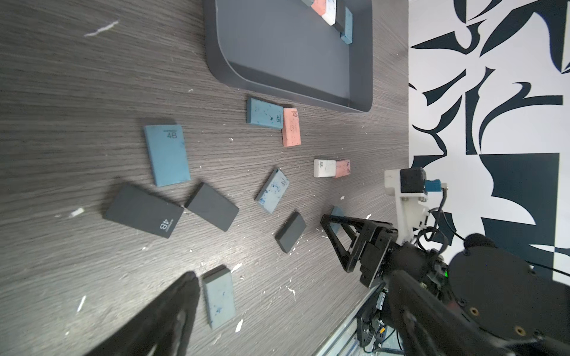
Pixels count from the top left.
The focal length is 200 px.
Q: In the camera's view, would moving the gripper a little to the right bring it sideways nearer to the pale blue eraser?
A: No.
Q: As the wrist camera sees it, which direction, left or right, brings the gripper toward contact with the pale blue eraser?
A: Left.
